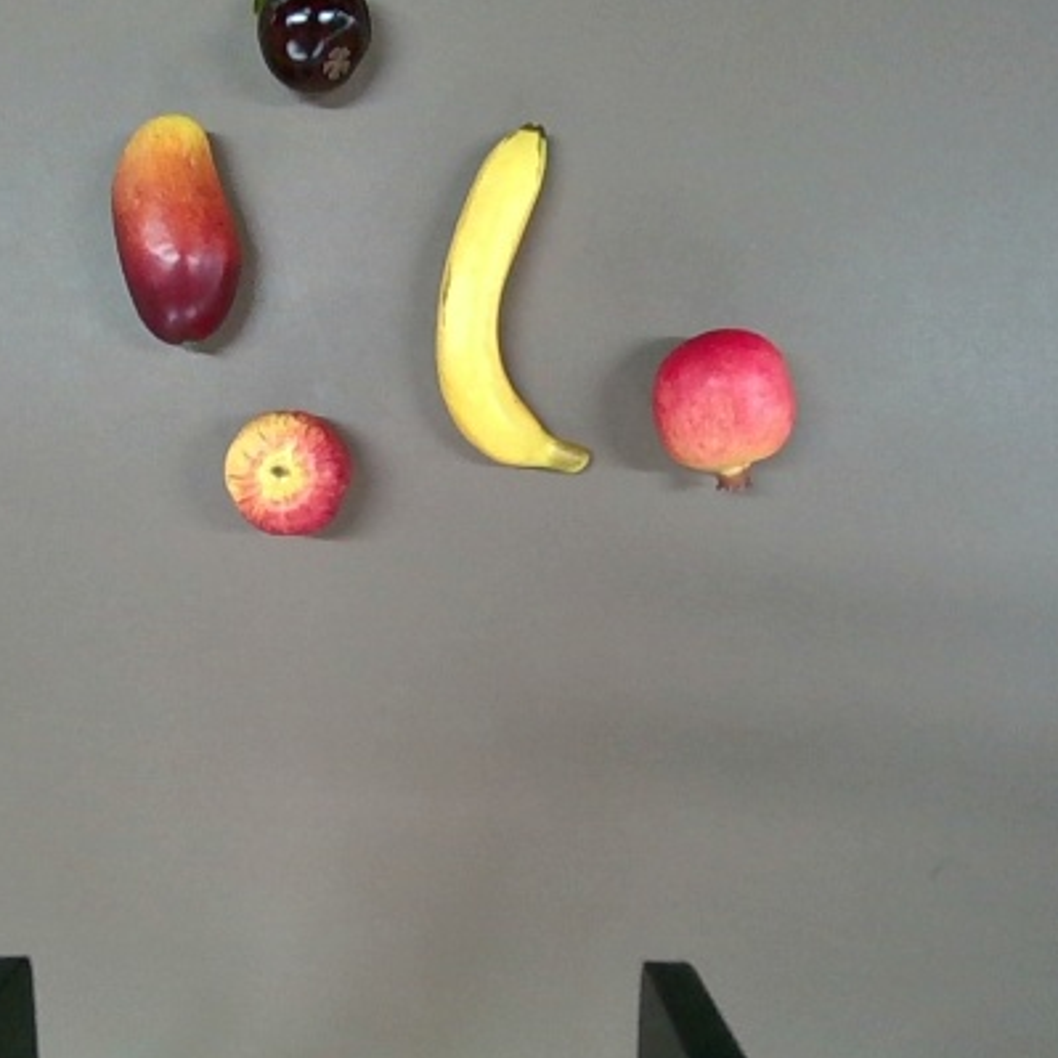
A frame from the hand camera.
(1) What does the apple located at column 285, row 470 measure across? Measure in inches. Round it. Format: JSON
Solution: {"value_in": 3}
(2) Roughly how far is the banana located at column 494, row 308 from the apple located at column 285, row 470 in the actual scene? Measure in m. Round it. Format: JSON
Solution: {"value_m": 0.15}
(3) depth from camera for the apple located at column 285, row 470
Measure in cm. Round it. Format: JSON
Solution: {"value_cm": 57}
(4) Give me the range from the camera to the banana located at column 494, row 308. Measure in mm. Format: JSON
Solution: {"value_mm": 576}
